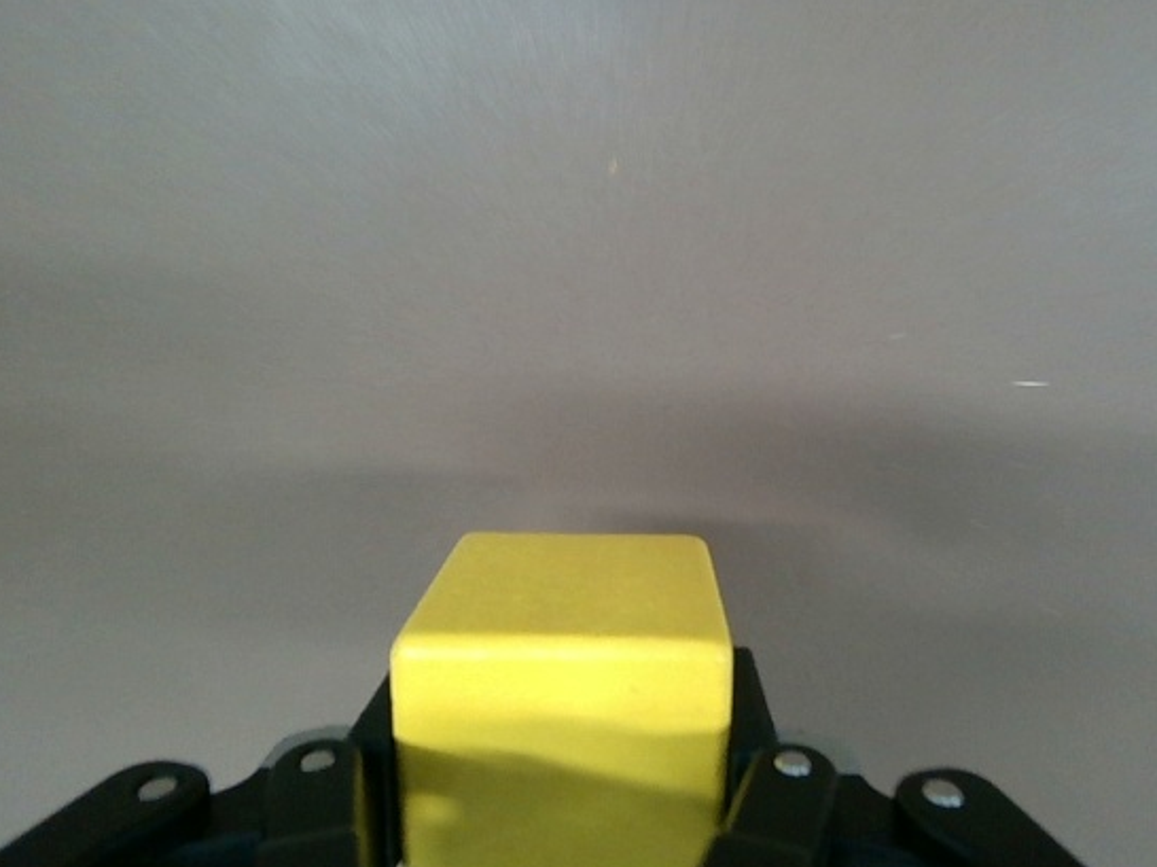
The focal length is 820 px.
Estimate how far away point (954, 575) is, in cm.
23.8
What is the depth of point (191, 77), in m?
0.22
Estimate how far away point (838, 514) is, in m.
0.23
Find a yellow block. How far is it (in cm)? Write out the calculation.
Position in the image: (562, 660)
Opposite edges: (395, 716), (727, 716)
Size in pixels = 727 - 395 = 332 px
Real size ≈ 5.2 cm
Depth = focal length · real size / size in pixels = 820 · 5.2 / 332 = 12.8 cm
